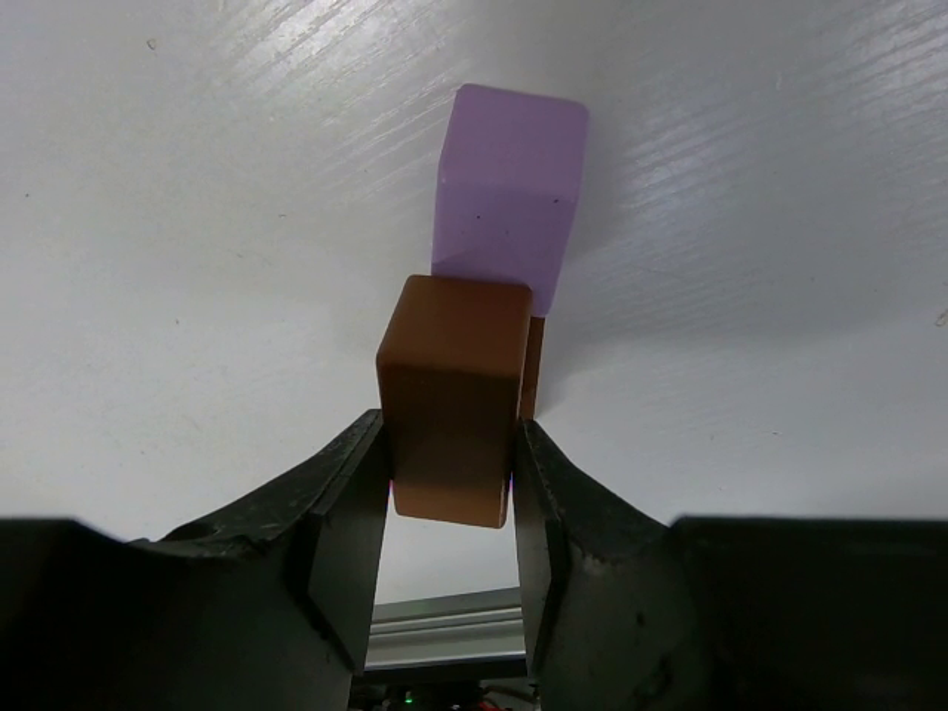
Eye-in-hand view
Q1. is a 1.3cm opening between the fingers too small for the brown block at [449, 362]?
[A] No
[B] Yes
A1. B

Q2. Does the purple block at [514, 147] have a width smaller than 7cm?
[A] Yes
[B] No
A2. A

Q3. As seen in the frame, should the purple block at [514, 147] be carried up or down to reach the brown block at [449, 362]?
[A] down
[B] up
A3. A

